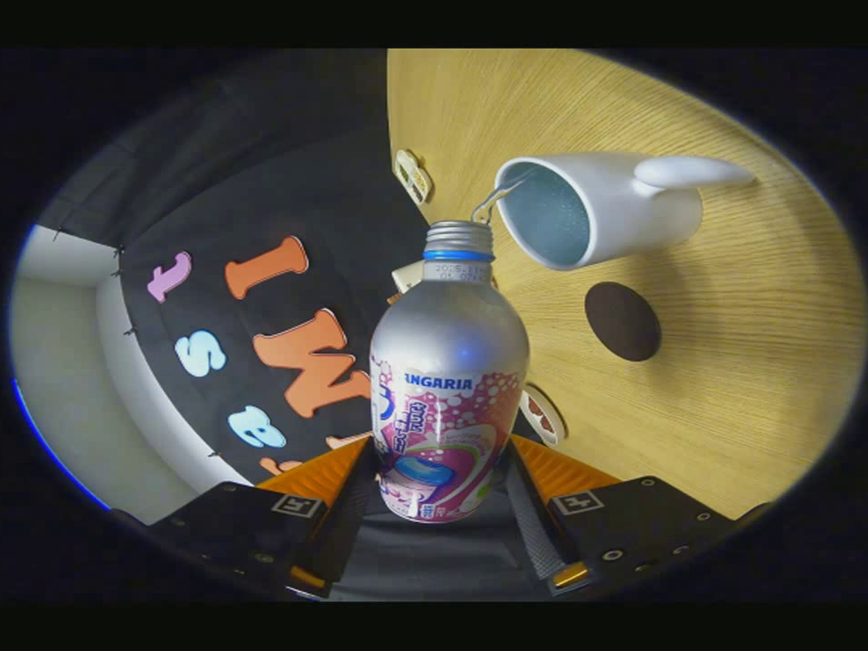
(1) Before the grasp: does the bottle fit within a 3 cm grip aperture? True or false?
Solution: false
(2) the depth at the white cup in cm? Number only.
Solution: 8.0
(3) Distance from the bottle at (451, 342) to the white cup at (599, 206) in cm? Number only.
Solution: 7.6
